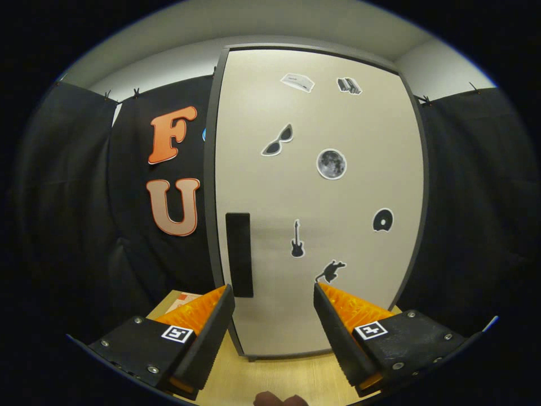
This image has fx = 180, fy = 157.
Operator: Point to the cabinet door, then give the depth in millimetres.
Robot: [322, 203], 245 millimetres
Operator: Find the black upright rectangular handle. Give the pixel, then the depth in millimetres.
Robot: [238, 254], 233 millimetres
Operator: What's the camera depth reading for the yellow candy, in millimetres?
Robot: Not visible.
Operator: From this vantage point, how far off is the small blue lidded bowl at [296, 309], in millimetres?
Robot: Small blue lidded bowl not found.
